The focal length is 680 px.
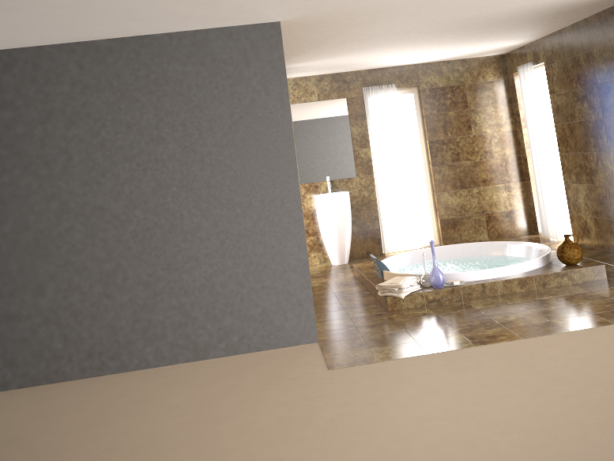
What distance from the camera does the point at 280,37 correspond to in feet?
17.3

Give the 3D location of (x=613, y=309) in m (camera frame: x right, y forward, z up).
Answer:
(2.28, 5.30, -0.57)

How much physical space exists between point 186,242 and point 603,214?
463 centimetres

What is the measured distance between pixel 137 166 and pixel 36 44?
3.98ft

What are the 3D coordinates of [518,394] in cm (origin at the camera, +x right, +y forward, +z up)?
(113, 393, -85)

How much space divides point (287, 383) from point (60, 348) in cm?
183

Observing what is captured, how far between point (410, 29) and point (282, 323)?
298 centimetres

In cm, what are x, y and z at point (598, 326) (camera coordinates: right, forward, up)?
(201, 494, -64)

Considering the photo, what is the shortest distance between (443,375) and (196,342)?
195 centimetres

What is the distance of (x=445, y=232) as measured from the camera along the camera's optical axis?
9434 mm

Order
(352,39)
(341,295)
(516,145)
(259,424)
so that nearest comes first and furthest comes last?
(259,424) < (352,39) < (341,295) < (516,145)

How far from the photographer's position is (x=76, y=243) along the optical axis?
5.30m

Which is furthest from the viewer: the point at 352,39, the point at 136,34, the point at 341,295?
the point at 341,295

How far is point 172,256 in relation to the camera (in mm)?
5371

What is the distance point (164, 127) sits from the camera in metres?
5.27

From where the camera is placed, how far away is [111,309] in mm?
5368

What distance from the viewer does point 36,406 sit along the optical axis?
16.0ft

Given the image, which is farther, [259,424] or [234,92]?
[234,92]

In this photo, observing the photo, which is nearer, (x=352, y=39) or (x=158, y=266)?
(x=158, y=266)

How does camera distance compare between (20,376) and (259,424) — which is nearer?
(259,424)

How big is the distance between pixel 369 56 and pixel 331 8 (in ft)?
9.77

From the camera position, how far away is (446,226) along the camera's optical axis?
942 cm

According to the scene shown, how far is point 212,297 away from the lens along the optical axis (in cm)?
542
